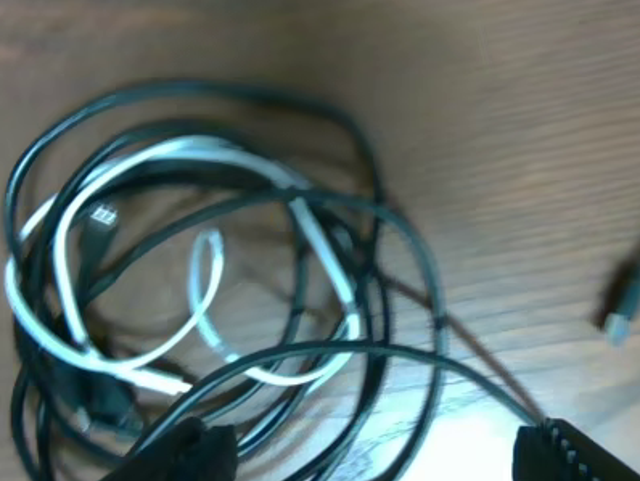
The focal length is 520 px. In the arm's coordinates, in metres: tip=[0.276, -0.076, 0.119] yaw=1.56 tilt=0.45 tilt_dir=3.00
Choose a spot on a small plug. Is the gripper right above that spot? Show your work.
Small plug: pixel (624, 296)
Spot straight below the gripper: (355, 348)
Gap right in the image ≈ 0.115 m
Gap up in the image ≈ 0.019 m
Image right, in the arm's axes = (cos(yaw), sin(yaw)) = (cos(1.56), sin(1.56)) = (0.011, 1.000)
Image up, in the arm's axes = (-sin(yaw), cos(yaw)) = (-1.000, 0.011)
Move = gap right × image right + gap up × image up = 0.115 × (0.011, 1.000) + 0.019 × (-1.000, 0.011) = (-0.018, 0.115) m
Goal = tip + move = (0.276, -0.076) + (-0.018, 0.115) = (0.258, 0.039) m
Length of the move = √((-0.018)² + 0.115²) = 0.116 m
Lined up (within 0.02 m)? 0.116 ≥ 0.02, so no
